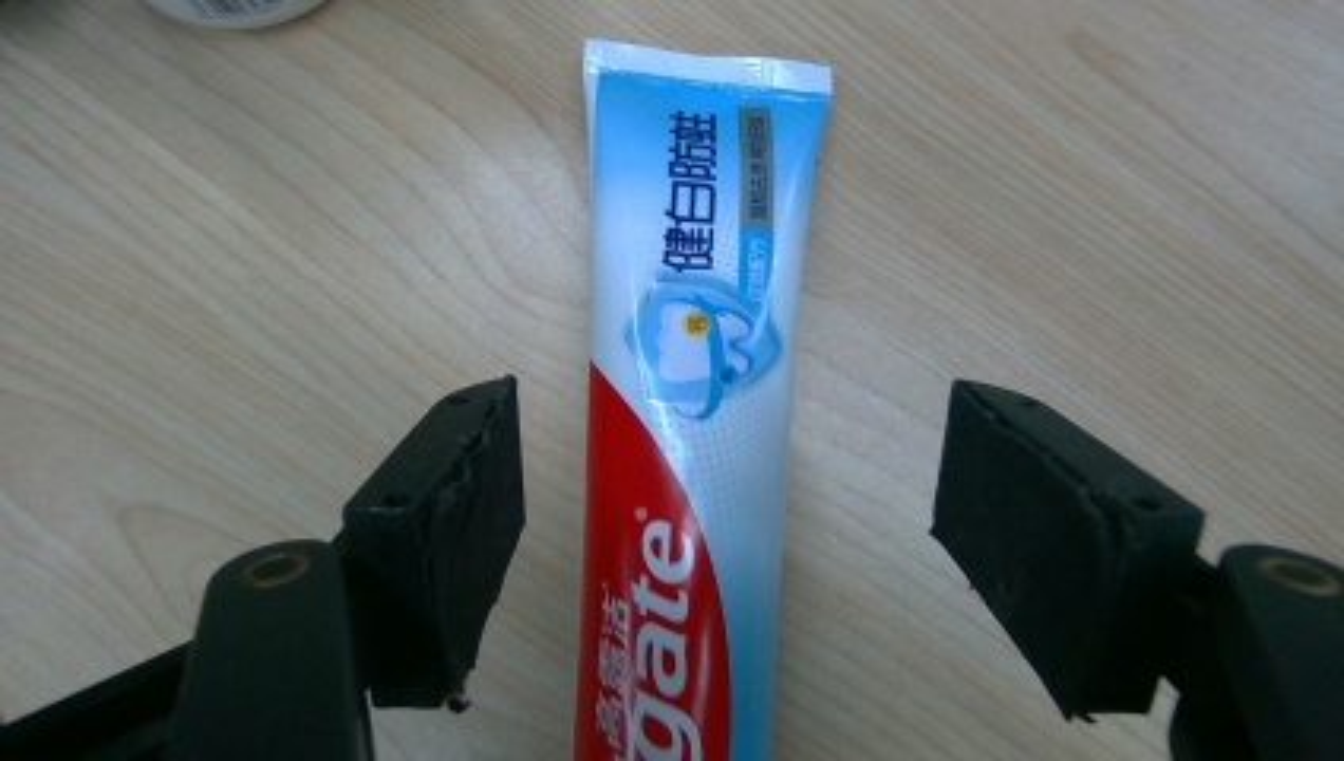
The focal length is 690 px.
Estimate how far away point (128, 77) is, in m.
0.165
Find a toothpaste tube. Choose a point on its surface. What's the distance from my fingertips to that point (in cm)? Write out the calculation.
Where the fingertips would meet: pixel (725, 420), depth ≈ 11.2 cm
Toothpaste tube: pixel (708, 125), depth ≈ 15.4 cm
Ahead = object depth - fingertip depth = 15.4 - 11.2 = 4.2 cm
Right of the fingertips ≈ 0.0 cm
Down from the fingertips ≈ -6.3 cm
Distance = sqrt(ahead^2 + right^2 + down^2) = sqrt(4.2^2 + 0.0^2 + (-6.3)^2) = 7.6 cm
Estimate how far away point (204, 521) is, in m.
0.154
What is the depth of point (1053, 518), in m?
0.074
